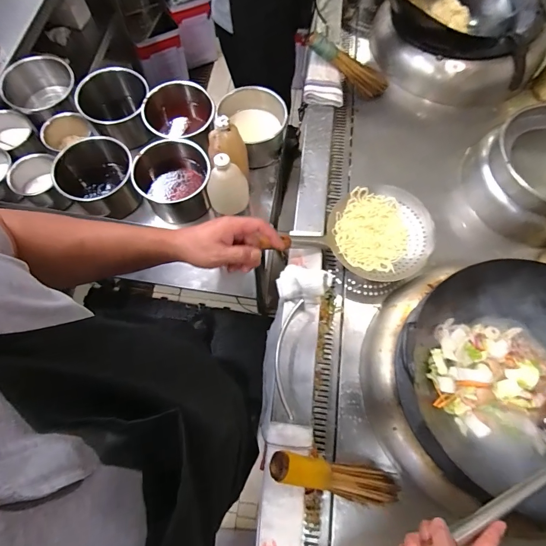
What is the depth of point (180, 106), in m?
0.831
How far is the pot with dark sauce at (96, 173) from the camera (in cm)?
82.7
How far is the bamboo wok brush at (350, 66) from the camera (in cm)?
104.3
